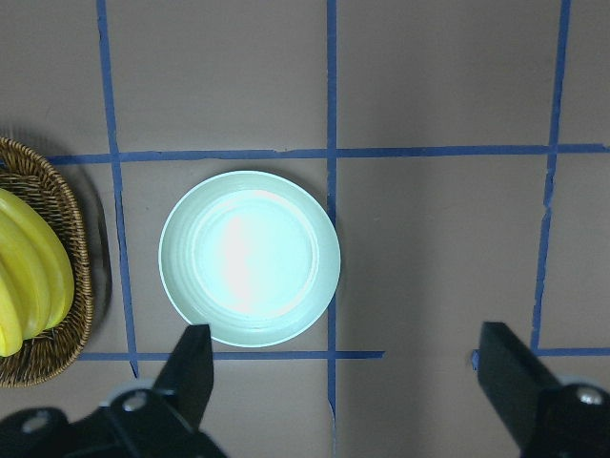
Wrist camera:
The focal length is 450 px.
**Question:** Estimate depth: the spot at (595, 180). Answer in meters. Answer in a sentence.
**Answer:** The spot at (595, 180) sits 0.484 m from the camera.

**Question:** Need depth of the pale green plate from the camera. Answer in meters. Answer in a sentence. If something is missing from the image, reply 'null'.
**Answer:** The photo places the pale green plate at a depth of 0.497 m.

